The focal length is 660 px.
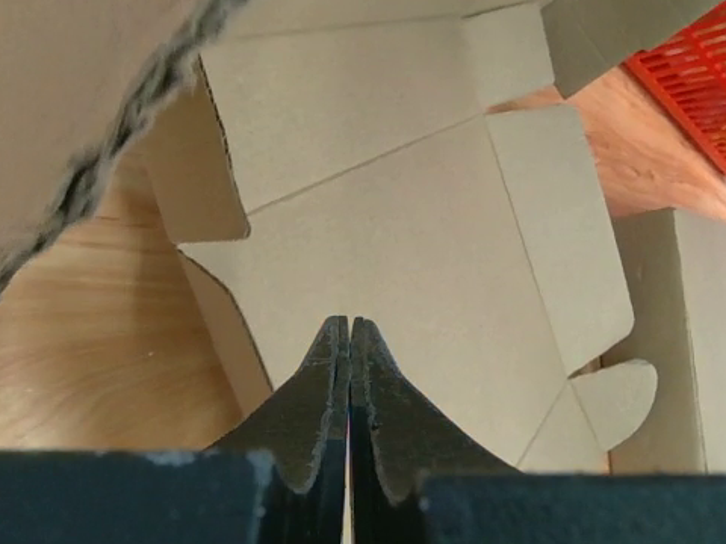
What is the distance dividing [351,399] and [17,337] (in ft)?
0.488

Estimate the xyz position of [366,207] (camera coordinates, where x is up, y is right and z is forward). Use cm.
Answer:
(2.8, 0.1, 28.8)

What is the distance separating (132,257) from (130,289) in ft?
0.037

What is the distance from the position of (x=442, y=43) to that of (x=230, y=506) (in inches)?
13.66

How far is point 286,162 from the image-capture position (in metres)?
0.254

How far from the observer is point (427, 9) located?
0.320m

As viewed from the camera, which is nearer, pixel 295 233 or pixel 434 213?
pixel 295 233

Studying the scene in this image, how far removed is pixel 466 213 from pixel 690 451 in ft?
0.727

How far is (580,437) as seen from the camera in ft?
1.357

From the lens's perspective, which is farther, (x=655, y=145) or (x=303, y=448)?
(x=655, y=145)

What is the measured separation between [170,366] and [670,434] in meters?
0.339

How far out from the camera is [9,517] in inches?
1.23

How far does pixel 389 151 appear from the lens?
0.305 m

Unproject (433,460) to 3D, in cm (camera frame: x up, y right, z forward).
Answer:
(-2.2, 0.8, 7.6)

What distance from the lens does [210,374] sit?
0.816 feet

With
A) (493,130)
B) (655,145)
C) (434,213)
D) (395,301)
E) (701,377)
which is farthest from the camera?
(655,145)

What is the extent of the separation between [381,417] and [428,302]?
0.229 m

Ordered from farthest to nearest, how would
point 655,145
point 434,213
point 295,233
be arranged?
point 655,145 → point 434,213 → point 295,233

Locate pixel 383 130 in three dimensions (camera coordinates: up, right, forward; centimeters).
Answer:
(6.6, 0.9, 30.2)

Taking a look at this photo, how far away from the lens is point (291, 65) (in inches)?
10.18

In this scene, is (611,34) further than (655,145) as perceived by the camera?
No

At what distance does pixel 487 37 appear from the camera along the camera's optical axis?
38.0cm

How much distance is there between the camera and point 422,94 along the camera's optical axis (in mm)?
330
